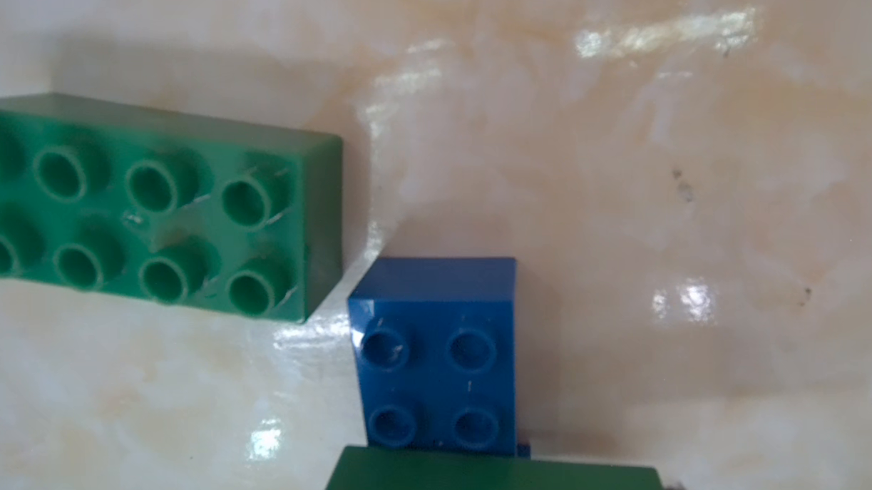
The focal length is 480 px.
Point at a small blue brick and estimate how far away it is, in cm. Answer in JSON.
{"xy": [430, 310], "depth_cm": 9.1}
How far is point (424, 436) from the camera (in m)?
0.100
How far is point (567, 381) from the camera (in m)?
0.115
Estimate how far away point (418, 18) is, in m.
0.091
